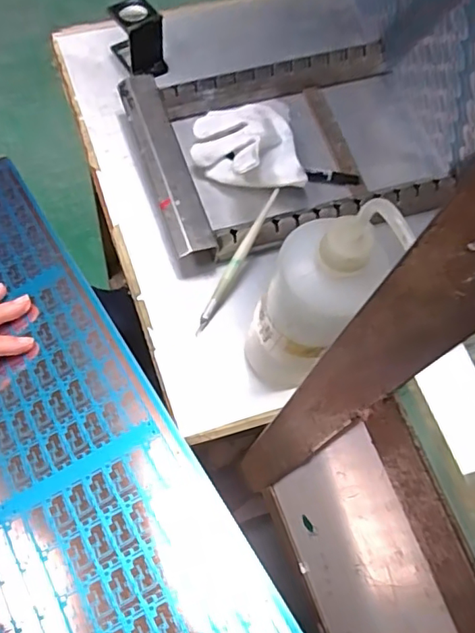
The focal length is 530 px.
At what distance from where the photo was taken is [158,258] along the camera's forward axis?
0.504 metres

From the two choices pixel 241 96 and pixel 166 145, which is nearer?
pixel 166 145

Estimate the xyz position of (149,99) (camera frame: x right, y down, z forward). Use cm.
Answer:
(-8.7, -20.0, 54.5)

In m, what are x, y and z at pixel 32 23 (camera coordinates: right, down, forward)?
(-0.496, -0.683, 1.370)

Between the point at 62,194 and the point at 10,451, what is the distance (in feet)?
2.975

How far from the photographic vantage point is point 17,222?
455 mm

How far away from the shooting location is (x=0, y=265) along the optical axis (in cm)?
42.6

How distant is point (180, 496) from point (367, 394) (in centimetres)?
17.1

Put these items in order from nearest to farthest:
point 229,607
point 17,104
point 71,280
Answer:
point 229,607 → point 71,280 → point 17,104

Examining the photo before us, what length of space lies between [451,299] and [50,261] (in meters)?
0.360

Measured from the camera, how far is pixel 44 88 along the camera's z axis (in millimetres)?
1207

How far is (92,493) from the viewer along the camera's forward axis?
307 mm

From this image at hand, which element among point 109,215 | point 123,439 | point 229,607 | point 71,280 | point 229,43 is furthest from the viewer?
point 229,43

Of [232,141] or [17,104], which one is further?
[17,104]

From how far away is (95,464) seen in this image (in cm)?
31.7

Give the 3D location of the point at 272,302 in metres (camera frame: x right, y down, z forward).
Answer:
(0.022, -0.007, 0.385)

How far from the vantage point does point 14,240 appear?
17.50 inches

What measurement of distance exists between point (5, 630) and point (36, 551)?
0.152 feet

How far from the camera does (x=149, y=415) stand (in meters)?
0.335

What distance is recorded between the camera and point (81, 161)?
3.778ft

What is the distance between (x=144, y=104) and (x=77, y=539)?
413 millimetres

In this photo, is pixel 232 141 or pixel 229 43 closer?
pixel 232 141

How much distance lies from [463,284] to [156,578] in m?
0.235
